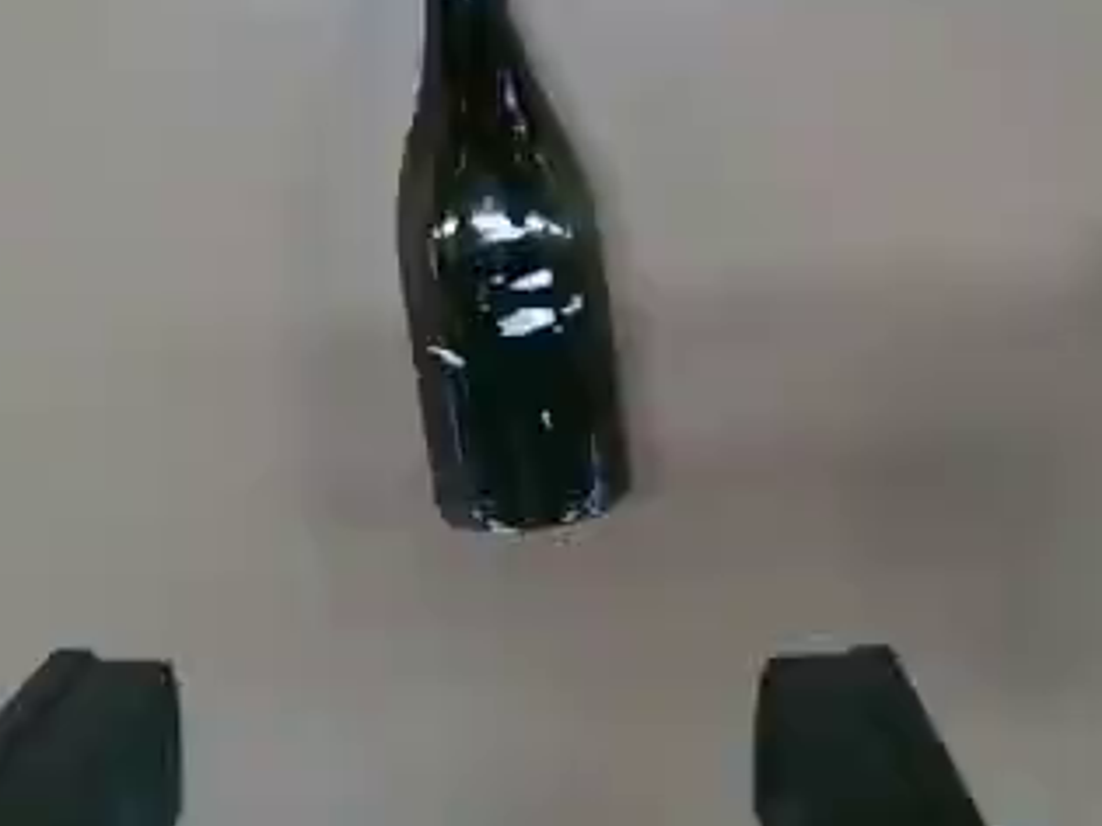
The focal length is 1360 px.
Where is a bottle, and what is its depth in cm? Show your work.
Position in the image: (502, 271)
Endpoints: (400, 180), (573, 154)
Size in the image = √((573 − 400)² + (180 − 154)²) = 175 px
Physical size ≈ 7.2 cm
Depth = focal length × physical size / size in the image = 1360 × 7.2 / 175 = 56.0 cm
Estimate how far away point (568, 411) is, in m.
0.545
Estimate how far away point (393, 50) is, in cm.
60.2
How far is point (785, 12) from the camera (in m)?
0.597
